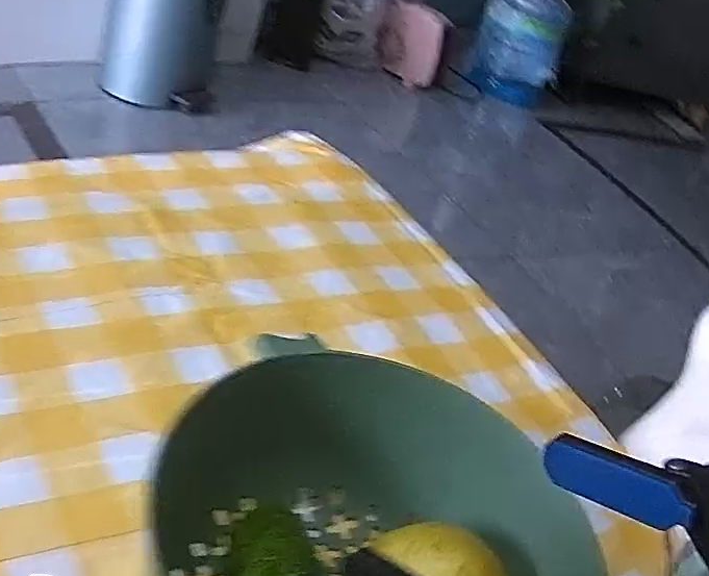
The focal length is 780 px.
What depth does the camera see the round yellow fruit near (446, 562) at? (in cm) 30.0
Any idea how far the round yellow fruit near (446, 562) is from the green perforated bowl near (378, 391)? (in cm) 8.8
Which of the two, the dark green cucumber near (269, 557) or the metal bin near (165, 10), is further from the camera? metal bin
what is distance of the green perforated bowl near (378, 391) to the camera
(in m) 0.355
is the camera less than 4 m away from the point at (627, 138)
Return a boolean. True
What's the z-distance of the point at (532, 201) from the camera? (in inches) 73.4
